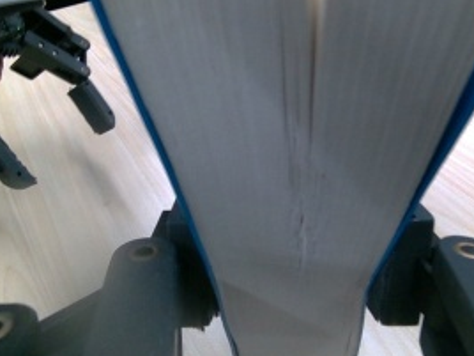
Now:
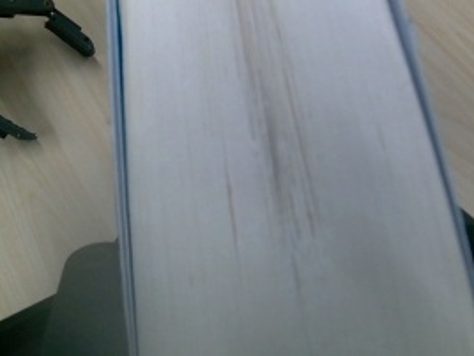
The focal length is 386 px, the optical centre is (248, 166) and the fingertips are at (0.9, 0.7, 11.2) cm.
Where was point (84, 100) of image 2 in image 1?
[84, 180]
